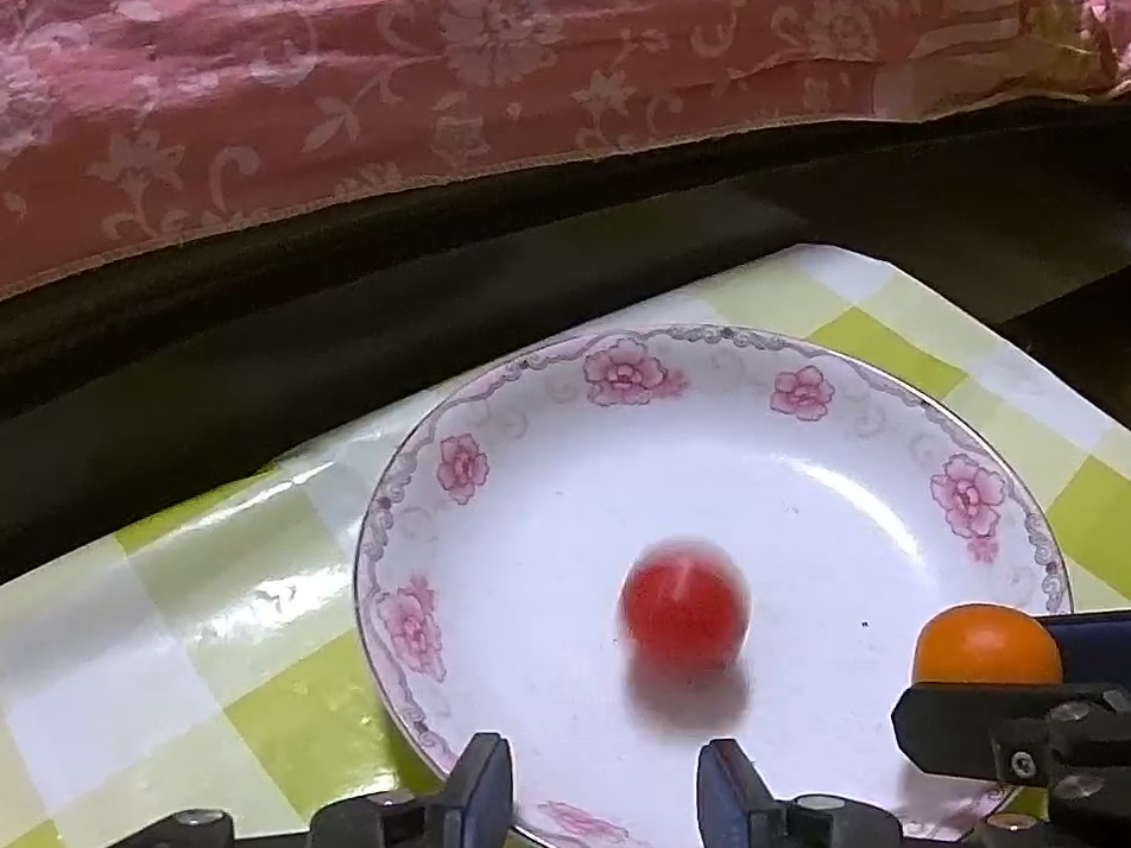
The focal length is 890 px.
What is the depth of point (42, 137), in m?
0.185
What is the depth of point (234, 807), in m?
0.196
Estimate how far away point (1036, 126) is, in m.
0.437
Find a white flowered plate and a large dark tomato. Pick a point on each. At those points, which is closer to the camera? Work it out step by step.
White flowered plate: pixel (859, 506), depth ≈ 26.2 cm
Large dark tomato: pixel (681, 603), depth ≈ 20.4 cm
Depths: 20.4 < 26.2
Closer: large dark tomato
